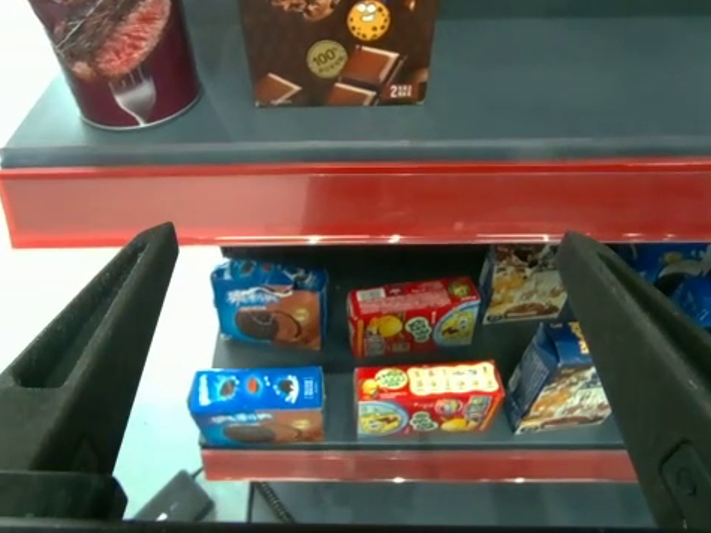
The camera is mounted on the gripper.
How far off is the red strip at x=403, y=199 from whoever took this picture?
236 millimetres

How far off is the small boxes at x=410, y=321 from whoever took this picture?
572 millimetres

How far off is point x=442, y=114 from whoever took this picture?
251 millimetres

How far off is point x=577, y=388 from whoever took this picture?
497 millimetres

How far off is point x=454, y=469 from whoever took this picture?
552 millimetres

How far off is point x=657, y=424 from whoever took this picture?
90 millimetres

